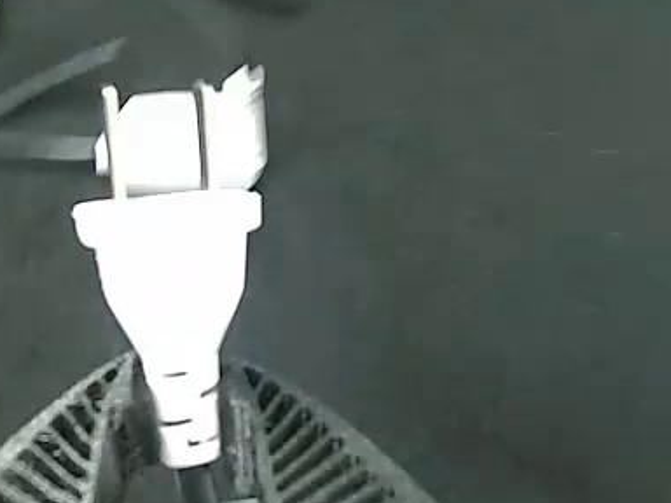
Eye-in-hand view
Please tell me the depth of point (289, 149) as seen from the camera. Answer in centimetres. 31.1 centimetres
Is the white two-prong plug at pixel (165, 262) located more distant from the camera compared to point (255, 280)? No
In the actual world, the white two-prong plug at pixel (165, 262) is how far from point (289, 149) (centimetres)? 20.1 centimetres
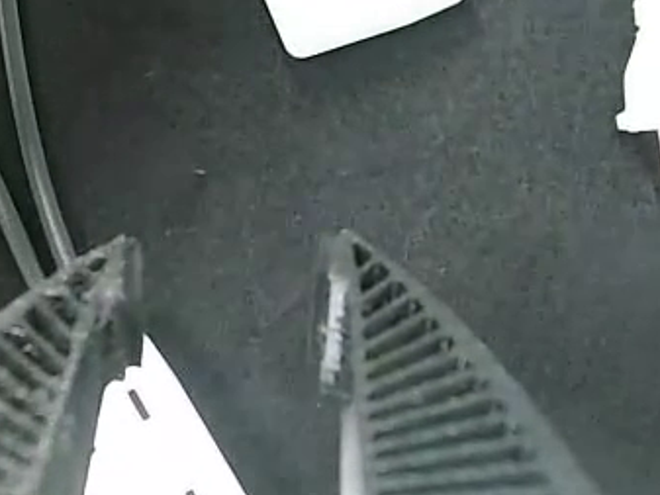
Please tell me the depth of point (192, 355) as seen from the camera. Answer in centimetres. 19.3 centimetres
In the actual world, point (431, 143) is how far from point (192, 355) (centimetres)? 7.4 centimetres
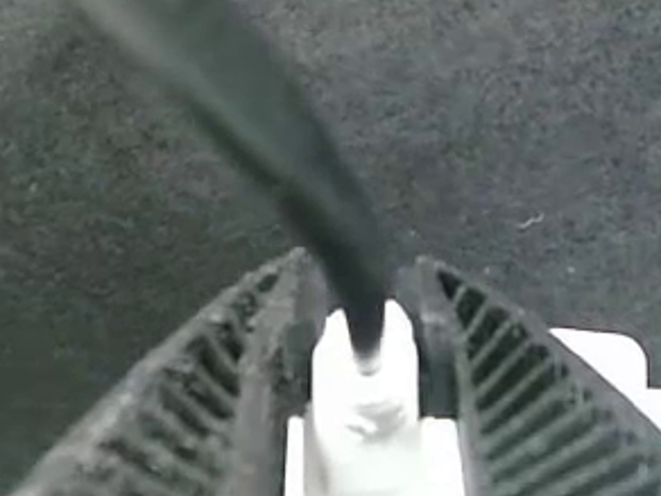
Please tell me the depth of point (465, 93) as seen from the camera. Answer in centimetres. 16.1 centimetres
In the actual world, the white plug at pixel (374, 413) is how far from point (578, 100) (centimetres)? 6.9 centimetres
